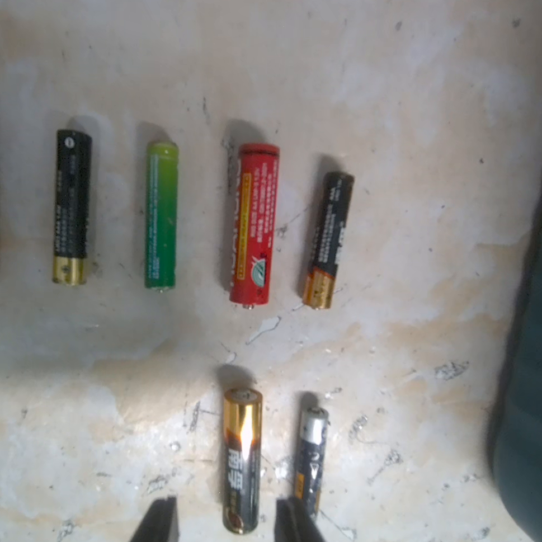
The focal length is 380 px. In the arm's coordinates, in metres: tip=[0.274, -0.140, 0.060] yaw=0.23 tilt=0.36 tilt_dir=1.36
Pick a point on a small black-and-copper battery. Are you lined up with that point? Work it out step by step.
Small black-and-copper battery: at (244, 403)
Where the gripper would land: (218, 434)
Gap right in the picture ~ 0.008 m
Gap up in the picture ~ 0.012 m
Picture right, in the arm's axes = (cos(yaw), sin(yaw)) = (cos(0.23), sin(0.23)) = (0.974, 0.228)
Picture up, in the arm's axes = (-sin(yaw), cos(yaw)) = (-0.228, 0.974)
Move = gap right * picture right + gap up * picture up = 0.008 * (0.974, 0.228) + 0.012 * (-0.228, 0.974) = (0.005, 0.014) m
Goal = tip + move = (0.274, -0.140) + (0.005, 0.014) = (0.279, -0.126) m
Length of the move = sqrt(0.005**2 + 0.014**2) = 0.015 m
Lined up (within 0.02 m)? 0.015 < 0.02, so yes
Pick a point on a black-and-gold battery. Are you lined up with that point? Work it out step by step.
Black-and-gold battery: at (329, 233)
Where the gripper would land: (218, 434)
Gap right in the picture ~ 0.037 m
Gap up in the picture ~ 0.067 m
Picture right, in the arm's axes = (cos(yaw), sin(yaw)) = (cos(0.23), sin(0.23)) = (0.974, 0.228)
Picture up, in the arm's axes = (-sin(yaw), cos(yaw)) = (-0.228, 0.974)
Move = gap right * picture right + gap up * picture up = 0.037 * (0.974, 0.228) + 0.067 * (-0.228, 0.974) = (0.021, 0.074) m
Goal = tip + move = (0.274, -0.140) + (0.021, 0.074) = (0.295, -0.066) m
Length of the move = sqrt(0.021**2 + 0.074**2) = 0.077 m
Lined up (within 0.02 m)? 0.077 >= 0.02, so no
